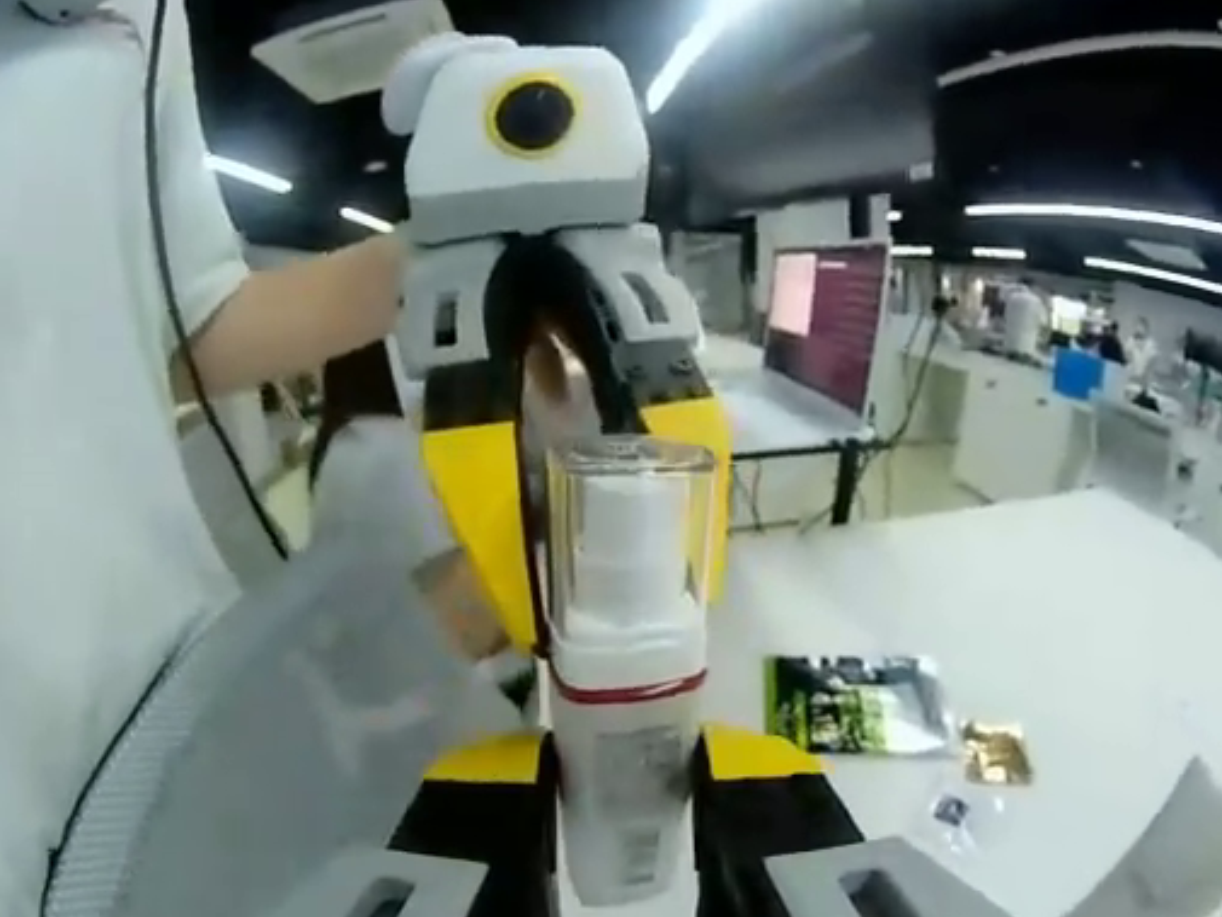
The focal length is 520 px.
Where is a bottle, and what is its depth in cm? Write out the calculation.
Position in the image: (627, 492)
Edge pixels: (550, 670), (705, 670)
Apparent size = 705 − 550 = 155 px
Physical size ≈ 2.6 cm
Distance from the camera = focal length × physical size / apparent size = 520 × 2.6 / 155 = 8.7 cm
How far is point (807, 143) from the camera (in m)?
0.513
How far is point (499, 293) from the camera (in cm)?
14.3
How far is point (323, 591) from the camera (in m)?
0.226
